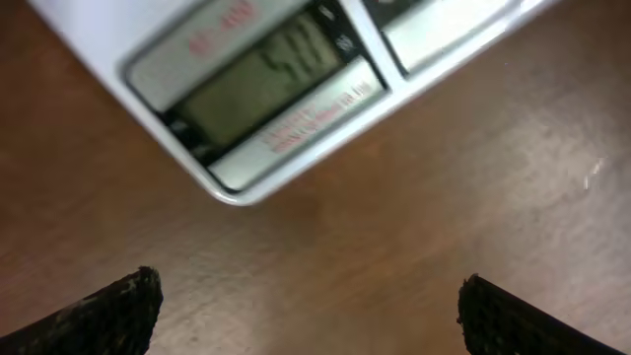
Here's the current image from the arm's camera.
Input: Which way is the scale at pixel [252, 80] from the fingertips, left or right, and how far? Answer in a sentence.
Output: Measured left/right from the fingertips, the scale at pixel [252, 80] sits 0.8 in to the left.
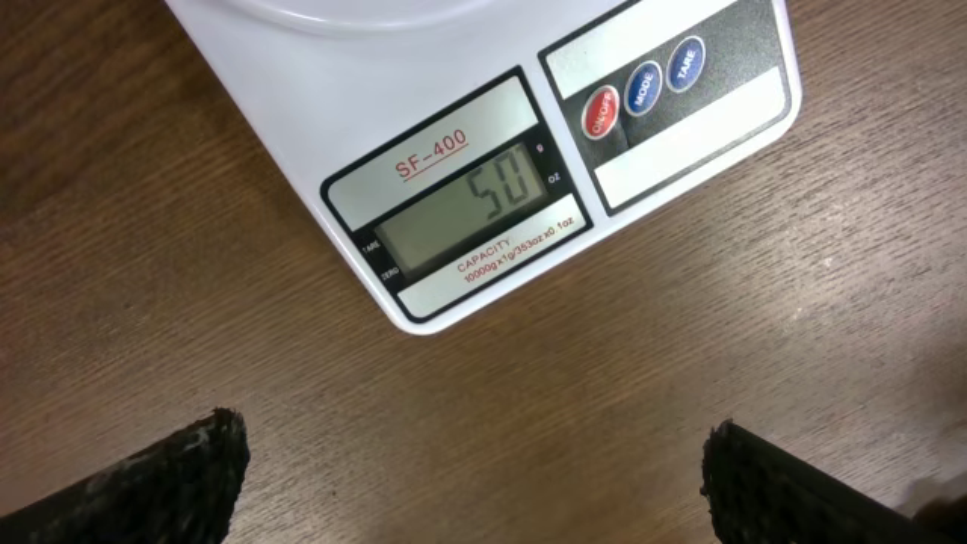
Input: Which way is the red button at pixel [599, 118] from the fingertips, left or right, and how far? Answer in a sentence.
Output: Measured left/right from the fingertips, the red button at pixel [599, 118] sits 1.4 in to the right.
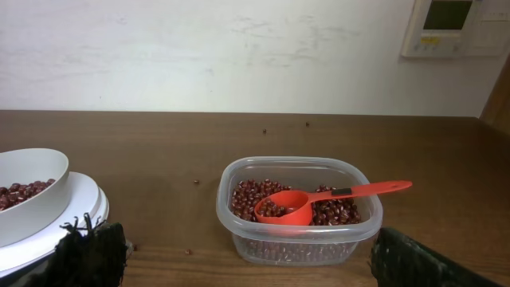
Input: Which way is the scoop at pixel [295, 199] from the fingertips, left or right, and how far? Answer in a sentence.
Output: Measured left/right from the fingertips, the scoop at pixel [295, 199] sits 1.8 in to the right.
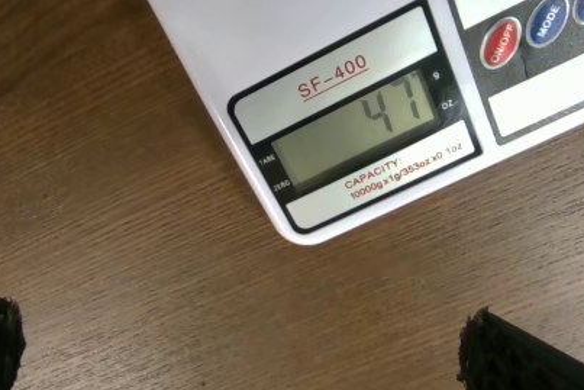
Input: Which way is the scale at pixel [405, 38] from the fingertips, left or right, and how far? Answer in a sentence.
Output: Measured left/right from the fingertips, the scale at pixel [405, 38] sits 1.9 in to the right.
